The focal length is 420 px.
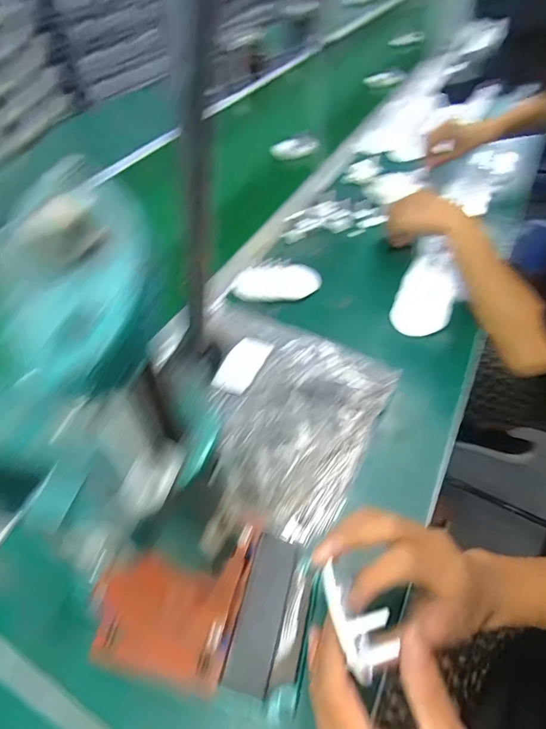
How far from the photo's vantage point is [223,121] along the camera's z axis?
4.666ft

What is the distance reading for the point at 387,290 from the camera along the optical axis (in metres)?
0.666

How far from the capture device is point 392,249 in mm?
668

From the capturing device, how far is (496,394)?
742mm

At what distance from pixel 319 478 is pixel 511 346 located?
0.307 metres

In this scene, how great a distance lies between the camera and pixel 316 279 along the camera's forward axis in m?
0.619

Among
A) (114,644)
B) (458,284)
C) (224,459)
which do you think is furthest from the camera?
(458,284)

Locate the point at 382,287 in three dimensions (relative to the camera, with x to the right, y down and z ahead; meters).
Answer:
(0.173, -0.121, 0.668)

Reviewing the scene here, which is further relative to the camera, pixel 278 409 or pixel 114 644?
pixel 278 409

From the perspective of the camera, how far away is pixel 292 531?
0.380 meters

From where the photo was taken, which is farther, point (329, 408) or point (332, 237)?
point (332, 237)

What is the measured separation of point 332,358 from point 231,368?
11.5 centimetres

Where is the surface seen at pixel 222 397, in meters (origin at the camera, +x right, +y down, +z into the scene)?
(-0.051, 0.033, 0.428)

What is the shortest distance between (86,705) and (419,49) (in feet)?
6.203

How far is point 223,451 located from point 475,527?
2.938 ft

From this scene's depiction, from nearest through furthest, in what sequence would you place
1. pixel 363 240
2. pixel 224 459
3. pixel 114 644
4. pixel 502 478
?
pixel 114 644
pixel 224 459
pixel 363 240
pixel 502 478

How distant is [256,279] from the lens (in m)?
0.611

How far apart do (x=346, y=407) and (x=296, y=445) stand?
2.78 inches

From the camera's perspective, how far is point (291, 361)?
453 millimetres

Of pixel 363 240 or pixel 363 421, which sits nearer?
pixel 363 421

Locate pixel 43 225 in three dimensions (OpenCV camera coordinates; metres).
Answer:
(-0.046, -0.028, 0.085)

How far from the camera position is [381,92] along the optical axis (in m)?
1.243

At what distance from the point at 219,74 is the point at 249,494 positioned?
1.314m
